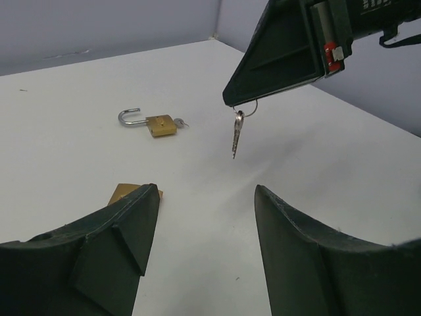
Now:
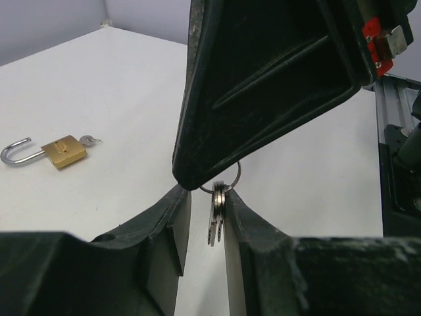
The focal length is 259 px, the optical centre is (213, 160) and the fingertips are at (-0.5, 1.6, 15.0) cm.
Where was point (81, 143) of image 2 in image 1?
[174, 123]
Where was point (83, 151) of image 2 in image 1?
[174, 128]
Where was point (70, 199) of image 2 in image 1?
[157, 160]
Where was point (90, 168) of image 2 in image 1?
[176, 143]
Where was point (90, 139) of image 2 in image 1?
[181, 122]
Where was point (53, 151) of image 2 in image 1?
[154, 122]
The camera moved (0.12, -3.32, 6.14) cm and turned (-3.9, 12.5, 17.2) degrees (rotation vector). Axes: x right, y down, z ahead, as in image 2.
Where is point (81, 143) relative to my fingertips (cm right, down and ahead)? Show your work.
Match in image 1: (174, 123)
Lens distortion: small, but there's too little parallax to triangulate reliably
Depth by eye ≈ 34.8 cm
Right of the camera ≈ -17.9 cm
Down from the camera ≈ -2.3 cm
Offset = (right, down, depth) − fingertips = (-17.9, -2.3, 34.8) − (-0.5, 1.6, 15.0) = (-17.4, -3.9, 19.8) cm
Would closing now pinch that exact spot? no
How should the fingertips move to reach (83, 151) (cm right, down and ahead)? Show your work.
Match in image 1: (174, 128)
Lens distortion: small
Without the rotation = (174, 128) rotated by (3.9, -12.5, -17.2) degrees = (102, 130)
Disparity in y = 130 − 151 = -21 px
Pixels from centre = 130 − 160 = -30 px
Depth = (focal length × move down − pixels from centre × move ahead) ÷ disparity = (259 × (-3.32) − (-30) × 6.14) ÷ (-21) = (-859.88 − (-184.2)) ÷ (-21) = -675.68 ÷ (-21) = 32.2 cm
Right of the camera ≈ -16.4 cm
Down from the camera ≈ -1.2 cm
Offset = (right, down, depth) − fingertips = (-16.4, -1.2, 32.2) − (-0.5, 1.6, 15.0) = (-15.9, -2.8, 17.2) cm
Would closing now pinch that exact spot? no
